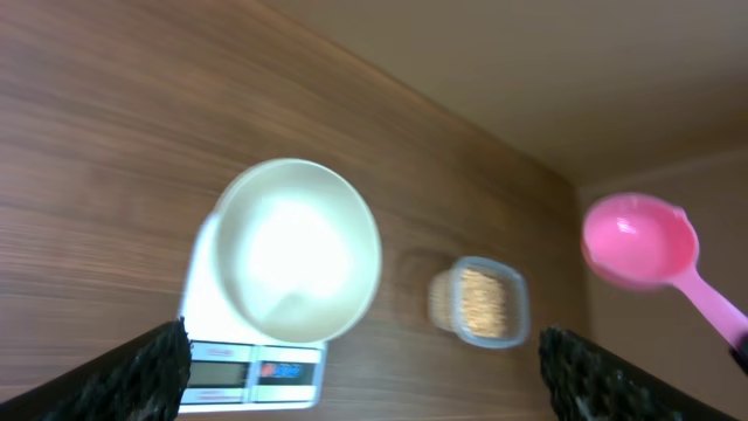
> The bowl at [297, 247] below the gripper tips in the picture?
no
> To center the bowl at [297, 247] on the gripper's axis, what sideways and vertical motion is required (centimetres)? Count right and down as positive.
[-8, 14]
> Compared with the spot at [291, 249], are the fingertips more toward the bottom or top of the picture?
bottom
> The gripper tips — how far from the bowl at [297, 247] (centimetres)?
32
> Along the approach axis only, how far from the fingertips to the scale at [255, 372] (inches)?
8
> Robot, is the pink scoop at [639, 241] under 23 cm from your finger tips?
no
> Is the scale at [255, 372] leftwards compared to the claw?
yes
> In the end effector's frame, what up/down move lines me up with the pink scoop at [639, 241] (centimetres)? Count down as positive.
8
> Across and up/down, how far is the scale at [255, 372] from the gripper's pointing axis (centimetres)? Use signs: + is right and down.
[-12, 23]
